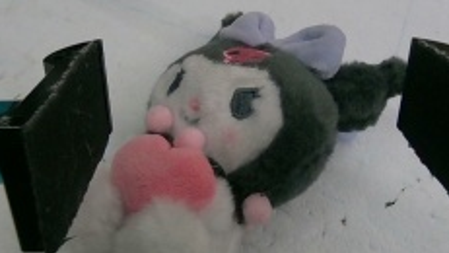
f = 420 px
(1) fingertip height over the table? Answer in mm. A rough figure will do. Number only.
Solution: 66
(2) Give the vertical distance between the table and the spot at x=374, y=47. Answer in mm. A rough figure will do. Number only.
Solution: 0
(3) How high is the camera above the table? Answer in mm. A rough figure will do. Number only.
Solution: 158
